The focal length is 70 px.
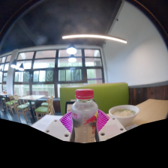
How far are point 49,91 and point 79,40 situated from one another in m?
2.719

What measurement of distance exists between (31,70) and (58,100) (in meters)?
1.992

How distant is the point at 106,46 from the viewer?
7.837 ft

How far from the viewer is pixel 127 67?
4.474ft

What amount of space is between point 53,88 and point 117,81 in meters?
2.599

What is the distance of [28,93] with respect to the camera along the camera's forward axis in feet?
7.262

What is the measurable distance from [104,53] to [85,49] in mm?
943

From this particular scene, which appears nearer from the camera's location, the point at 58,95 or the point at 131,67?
the point at 131,67

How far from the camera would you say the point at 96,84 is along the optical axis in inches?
42.52

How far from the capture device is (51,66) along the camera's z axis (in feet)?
8.864

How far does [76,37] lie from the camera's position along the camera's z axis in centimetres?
233.3

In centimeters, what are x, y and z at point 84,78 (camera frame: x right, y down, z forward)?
(-0.2, -23.8, 296.1)

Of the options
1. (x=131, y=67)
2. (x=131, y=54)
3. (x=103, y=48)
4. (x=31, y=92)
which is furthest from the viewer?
(x=103, y=48)

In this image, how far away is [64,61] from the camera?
2867 mm

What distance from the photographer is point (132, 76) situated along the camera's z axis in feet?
3.929

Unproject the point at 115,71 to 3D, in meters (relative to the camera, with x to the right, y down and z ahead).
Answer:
(1.077, -0.448, 2.094)

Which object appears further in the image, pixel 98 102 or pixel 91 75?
pixel 91 75

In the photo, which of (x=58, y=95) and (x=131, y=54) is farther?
(x=58, y=95)

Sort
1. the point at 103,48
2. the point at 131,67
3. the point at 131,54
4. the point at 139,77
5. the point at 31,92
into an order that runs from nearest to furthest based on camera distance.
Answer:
1. the point at 139,77
2. the point at 131,54
3. the point at 131,67
4. the point at 31,92
5. the point at 103,48

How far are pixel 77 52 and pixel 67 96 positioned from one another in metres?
2.653

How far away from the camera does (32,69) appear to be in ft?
7.645

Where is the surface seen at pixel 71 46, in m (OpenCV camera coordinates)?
(-0.365, -1.050, 1.638)

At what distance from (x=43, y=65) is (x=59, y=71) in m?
0.918
